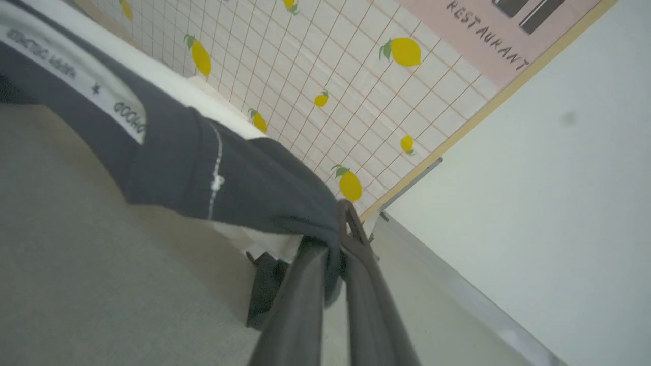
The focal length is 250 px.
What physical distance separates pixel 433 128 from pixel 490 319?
2.943 ft

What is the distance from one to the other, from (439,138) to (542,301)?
754 millimetres

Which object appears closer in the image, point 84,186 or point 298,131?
point 84,186

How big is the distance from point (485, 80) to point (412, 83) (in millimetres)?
133

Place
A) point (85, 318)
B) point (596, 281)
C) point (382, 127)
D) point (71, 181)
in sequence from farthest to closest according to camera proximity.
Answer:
point (596, 281) → point (382, 127) → point (71, 181) → point (85, 318)

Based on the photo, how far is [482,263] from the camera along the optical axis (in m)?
0.865

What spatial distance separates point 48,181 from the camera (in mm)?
250

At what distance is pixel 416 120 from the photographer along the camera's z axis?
559 millimetres

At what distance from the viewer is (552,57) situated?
407mm

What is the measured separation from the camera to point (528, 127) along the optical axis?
609 millimetres

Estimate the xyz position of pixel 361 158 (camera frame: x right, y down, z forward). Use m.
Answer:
(0.097, -0.063, 0.672)

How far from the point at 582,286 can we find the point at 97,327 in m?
1.145

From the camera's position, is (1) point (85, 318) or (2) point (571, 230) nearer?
(1) point (85, 318)

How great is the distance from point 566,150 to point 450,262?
20.35 inches

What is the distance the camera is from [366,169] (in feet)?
2.228

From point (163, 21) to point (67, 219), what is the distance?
78.9 centimetres

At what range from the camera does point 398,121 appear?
1.894 feet

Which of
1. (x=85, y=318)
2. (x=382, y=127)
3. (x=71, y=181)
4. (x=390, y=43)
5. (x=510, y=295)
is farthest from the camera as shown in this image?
(x=510, y=295)

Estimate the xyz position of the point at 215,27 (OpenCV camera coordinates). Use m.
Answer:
(-0.303, -0.427, 0.682)

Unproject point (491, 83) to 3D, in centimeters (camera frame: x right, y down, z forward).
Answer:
(31.2, -18.6, 46.4)

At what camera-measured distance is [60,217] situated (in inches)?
9.33

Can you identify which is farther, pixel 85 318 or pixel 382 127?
pixel 382 127

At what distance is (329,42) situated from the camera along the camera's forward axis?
22.17 inches
